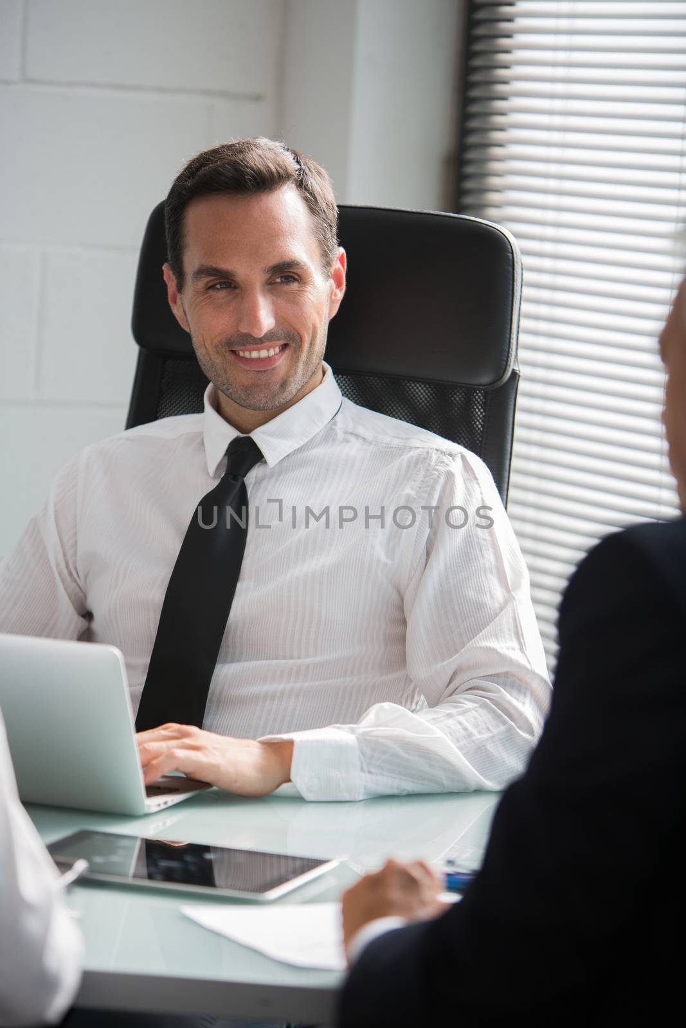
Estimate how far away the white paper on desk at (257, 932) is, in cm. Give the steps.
Endpoints: (182, 913), (339, 910)
Physical size ≈ 11.5 cm
Apparent size = √((339 - 182)² + (913 - 910)²) = 157 px
Focal length ≈ 2590 px
Distance = focal length · physical size / apparent size = 2590 · 11.5 / 157 = 189.7 cm
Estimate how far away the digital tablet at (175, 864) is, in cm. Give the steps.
Endpoints: (47, 846), (315, 879)
Physical size ≈ 20.4 cm
Apparent size = √((315 - 47)² + (879 - 846)²) = 270 px
Distance = focal length · physical size / apparent size = 2590 · 20.4 / 270 = 195.7 cm
